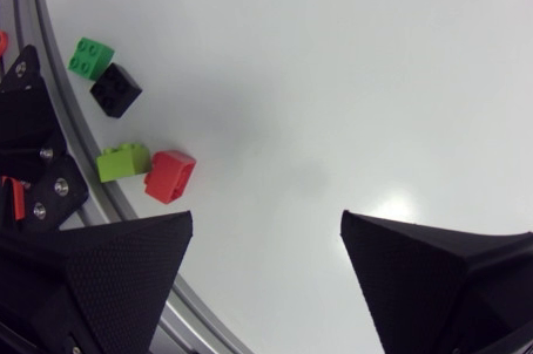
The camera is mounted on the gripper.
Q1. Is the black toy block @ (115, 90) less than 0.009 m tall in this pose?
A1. No.

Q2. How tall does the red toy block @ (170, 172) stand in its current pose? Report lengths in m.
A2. In this pose, the height of the red toy block @ (170, 172) is 0.031 m.

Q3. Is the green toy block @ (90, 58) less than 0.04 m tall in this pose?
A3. Yes.

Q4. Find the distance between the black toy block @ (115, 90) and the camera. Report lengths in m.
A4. The black toy block @ (115, 90) sits 0.177 m from the camera.

